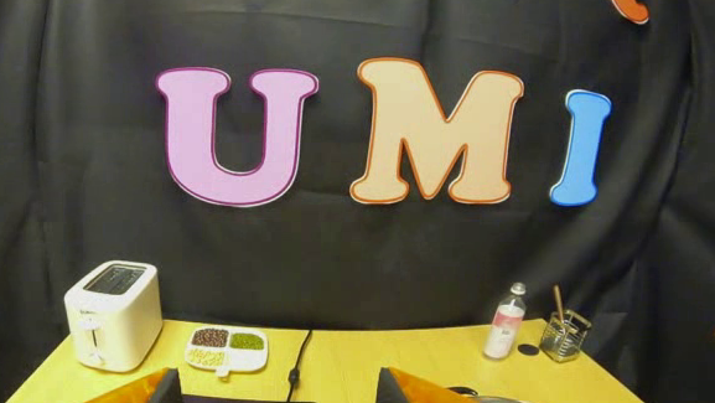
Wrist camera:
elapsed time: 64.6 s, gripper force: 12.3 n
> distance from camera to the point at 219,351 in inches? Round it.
26 in
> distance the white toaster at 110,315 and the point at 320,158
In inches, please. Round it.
20 in
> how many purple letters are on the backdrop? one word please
one
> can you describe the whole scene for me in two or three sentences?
a yellow wooden table stands in front of a black fabric backdrop with big colorful cutout letters on it. on the table there's a white kitchen appliance, a divided tray of small beans or grains, a clear bottle with a pink label and a wire mesh cup. orange and black gripper parts poke in along the bottom edge.
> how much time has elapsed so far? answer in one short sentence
64.6 s have elapsed so far.
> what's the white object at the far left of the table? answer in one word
toaster
